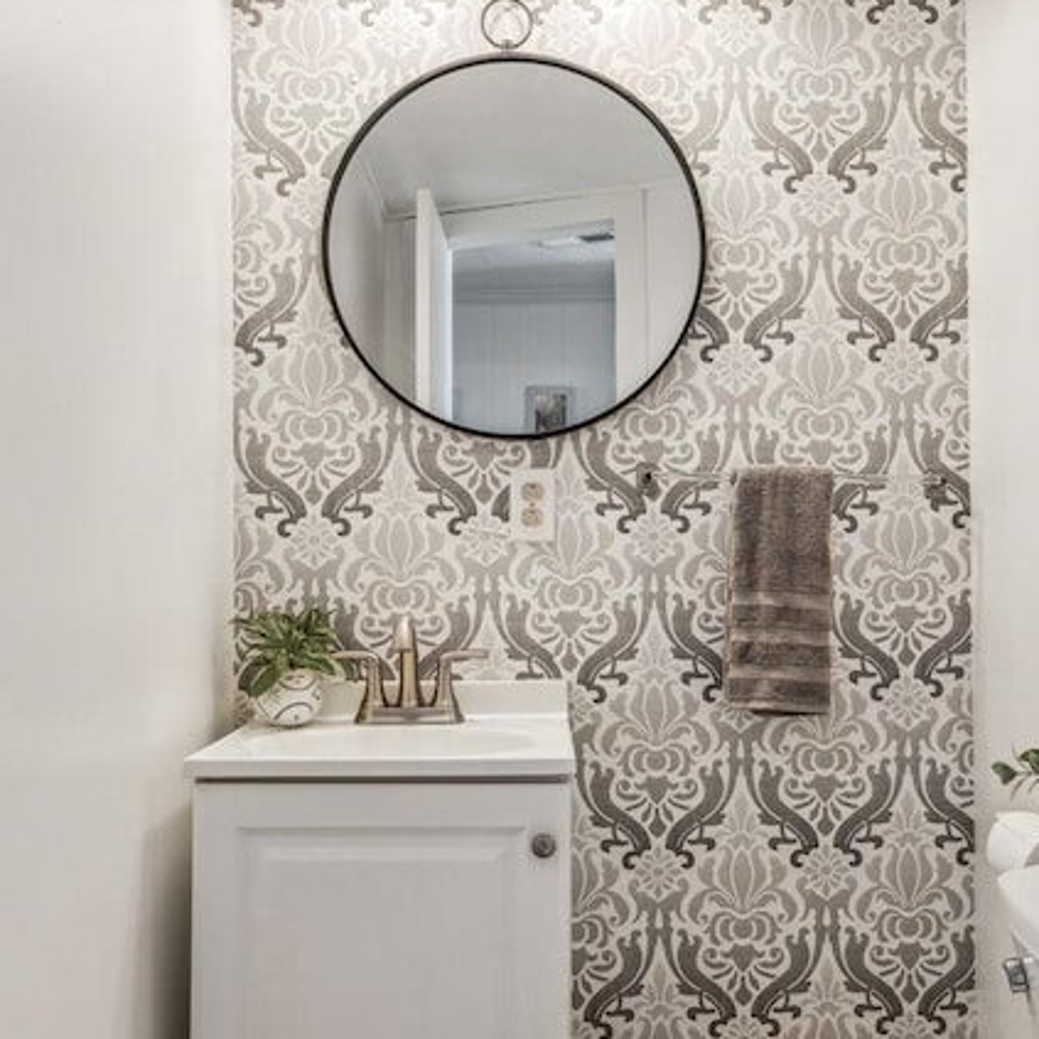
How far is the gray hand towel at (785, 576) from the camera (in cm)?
230.3
